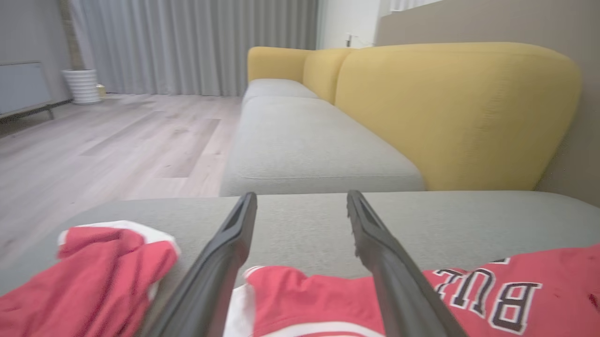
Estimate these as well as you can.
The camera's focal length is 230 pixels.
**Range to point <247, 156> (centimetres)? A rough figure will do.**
Roughly 62 cm

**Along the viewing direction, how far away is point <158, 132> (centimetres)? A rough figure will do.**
Roughly 181 cm

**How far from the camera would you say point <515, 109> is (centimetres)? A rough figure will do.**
Roughly 51 cm

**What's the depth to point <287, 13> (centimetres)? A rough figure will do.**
Roughly 312 cm

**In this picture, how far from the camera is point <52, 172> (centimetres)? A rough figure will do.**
Roughly 115 cm

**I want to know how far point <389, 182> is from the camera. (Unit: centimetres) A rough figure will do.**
Roughly 61 cm

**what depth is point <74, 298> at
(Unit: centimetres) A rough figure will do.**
Roughly 17 cm

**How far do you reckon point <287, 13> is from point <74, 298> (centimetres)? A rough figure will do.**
Roughly 381 cm

